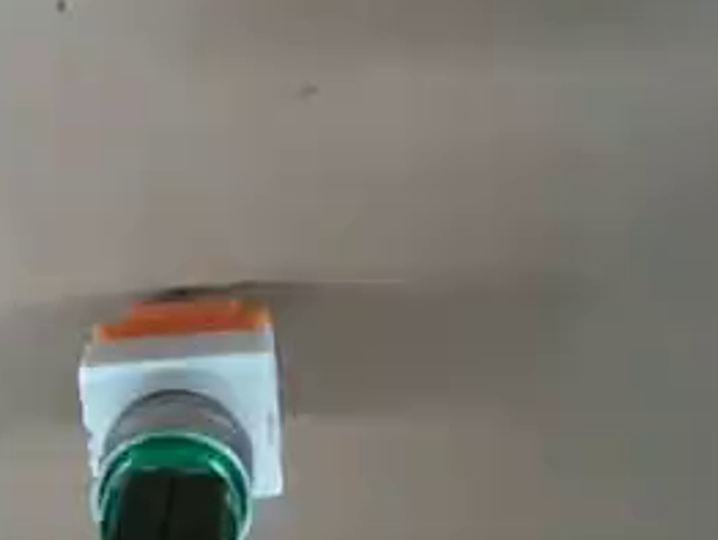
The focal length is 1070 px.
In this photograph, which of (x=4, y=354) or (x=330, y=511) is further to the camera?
(x=330, y=511)

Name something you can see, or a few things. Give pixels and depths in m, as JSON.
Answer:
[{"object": "green switch", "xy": [179, 418], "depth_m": 0.183}]

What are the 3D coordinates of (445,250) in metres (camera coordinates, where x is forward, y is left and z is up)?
(0.240, -0.018, 0.005)

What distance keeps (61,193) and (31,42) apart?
0.033m

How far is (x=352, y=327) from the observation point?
0.796 feet

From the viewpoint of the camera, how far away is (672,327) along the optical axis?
0.251 meters

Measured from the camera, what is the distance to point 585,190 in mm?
239

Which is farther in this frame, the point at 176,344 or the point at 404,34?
the point at 404,34

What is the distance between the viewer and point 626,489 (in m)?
0.263

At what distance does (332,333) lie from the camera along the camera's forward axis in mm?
243

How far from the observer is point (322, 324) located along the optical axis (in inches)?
9.52

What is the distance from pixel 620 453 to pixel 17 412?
0.459 feet

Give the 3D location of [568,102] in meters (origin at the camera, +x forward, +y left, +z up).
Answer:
(0.232, -0.044, 0.036)

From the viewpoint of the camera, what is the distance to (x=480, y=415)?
0.253 m

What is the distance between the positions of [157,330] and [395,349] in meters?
0.060

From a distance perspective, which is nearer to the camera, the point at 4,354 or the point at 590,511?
the point at 4,354

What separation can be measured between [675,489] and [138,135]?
0.150 metres

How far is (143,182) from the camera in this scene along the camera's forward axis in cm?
22.7
